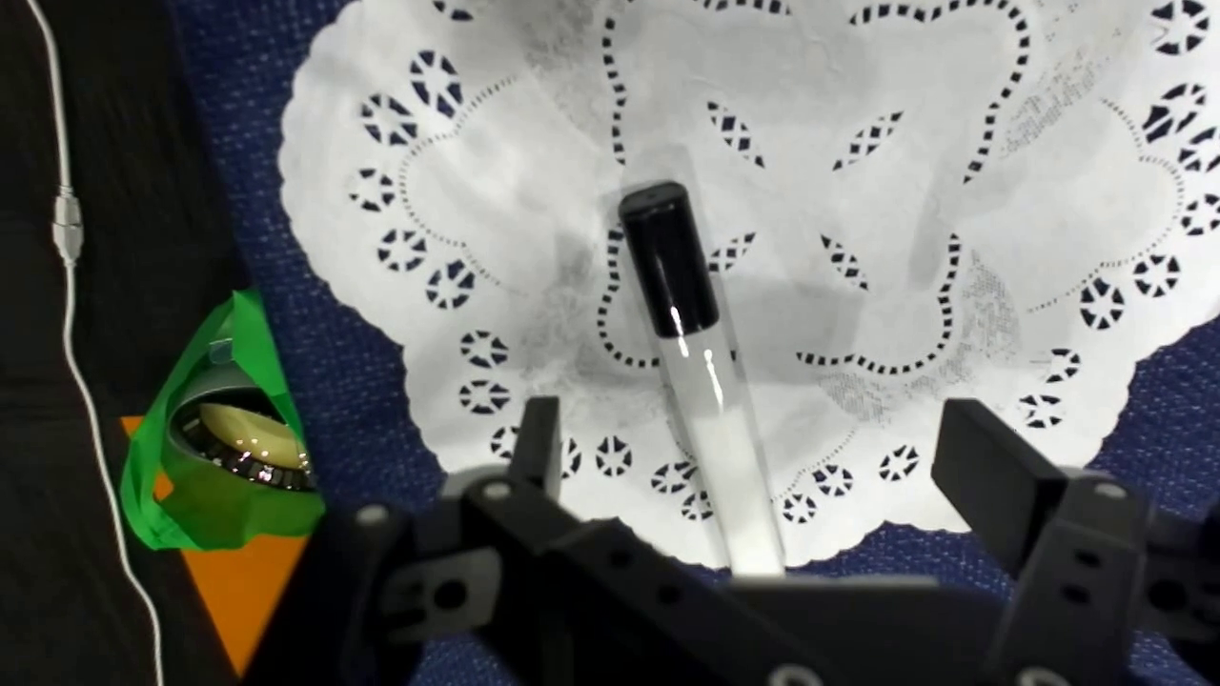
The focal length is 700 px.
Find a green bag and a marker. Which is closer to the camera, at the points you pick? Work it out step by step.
Green bag: pixel (222, 508), depth ≈ 81.2 cm
Marker: pixel (654, 211), depth ≈ 15.9 cm
Compare the depths: 15.9 < 81.2
Closer to the camera: marker
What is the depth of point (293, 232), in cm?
16.9
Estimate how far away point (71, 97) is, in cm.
83.5
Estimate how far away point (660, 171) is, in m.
0.17
